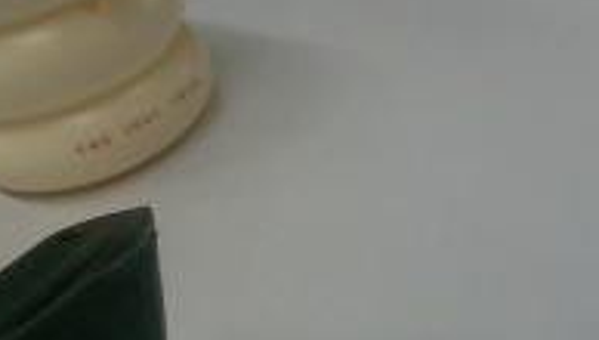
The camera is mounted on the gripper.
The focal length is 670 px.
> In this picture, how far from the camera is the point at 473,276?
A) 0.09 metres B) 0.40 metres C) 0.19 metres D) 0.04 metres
C
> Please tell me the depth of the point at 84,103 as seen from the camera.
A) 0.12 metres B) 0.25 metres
B
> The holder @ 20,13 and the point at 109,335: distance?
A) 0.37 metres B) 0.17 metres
B
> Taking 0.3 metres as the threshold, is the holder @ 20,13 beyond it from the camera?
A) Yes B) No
B
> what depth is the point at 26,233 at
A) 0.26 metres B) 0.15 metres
A
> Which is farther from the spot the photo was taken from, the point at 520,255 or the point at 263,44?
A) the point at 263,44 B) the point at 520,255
A
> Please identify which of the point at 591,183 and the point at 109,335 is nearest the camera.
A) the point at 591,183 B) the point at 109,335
B
